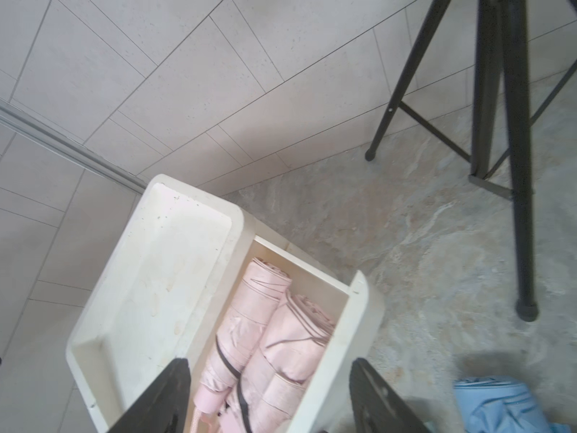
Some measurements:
The camera is separated from the spot at pixel (537, 306) by 28.9 cm.
By my estimate, the spot at pixel (165, 162) is 58.2 cm from the camera.
From the viewpoint of this photo, the spot at pixel (445, 238) is 37.7 cm away.
